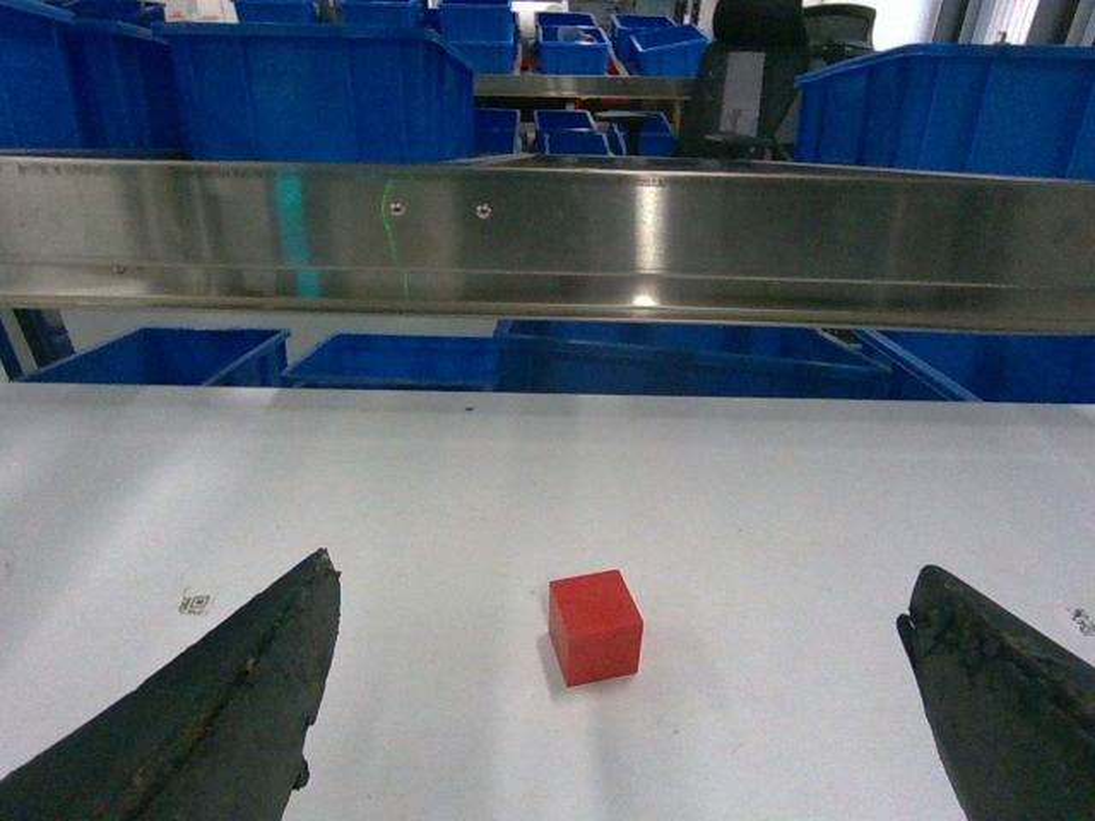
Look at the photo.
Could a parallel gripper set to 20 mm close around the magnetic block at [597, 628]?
No
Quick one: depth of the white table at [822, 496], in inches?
17.5 in
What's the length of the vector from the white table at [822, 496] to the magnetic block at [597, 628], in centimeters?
21.6 cm
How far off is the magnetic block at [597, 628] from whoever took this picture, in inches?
11.8 in
